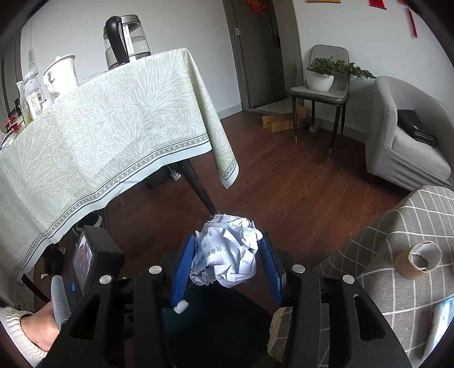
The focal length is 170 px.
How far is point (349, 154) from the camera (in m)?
1.05
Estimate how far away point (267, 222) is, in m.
0.78
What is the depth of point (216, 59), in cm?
153.5
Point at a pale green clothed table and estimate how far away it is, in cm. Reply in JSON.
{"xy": [113, 127], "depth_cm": 30.2}
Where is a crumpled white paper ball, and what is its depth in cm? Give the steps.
Pixel: (235, 249)
Edge pixels: (195, 246), (255, 257)
Apparent span = √((255 − 195)² + (257 − 246)²) = 61 px
Real span ≈ 3.9 cm
Distance = focal length × real span ÷ apparent span = 170 × 3.9 ÷ 61 = 10.9 cm
